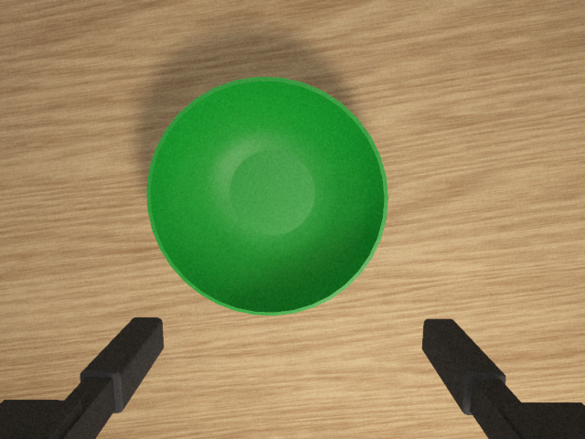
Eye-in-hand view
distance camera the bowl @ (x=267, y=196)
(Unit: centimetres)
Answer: 34.9 centimetres.
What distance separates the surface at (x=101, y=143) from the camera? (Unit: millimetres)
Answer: 346 millimetres.
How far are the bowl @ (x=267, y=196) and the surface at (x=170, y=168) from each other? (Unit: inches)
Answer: 3.5 inches.
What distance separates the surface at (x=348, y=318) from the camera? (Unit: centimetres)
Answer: 37.8 centimetres.
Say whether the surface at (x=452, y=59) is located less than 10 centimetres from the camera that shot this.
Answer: No.
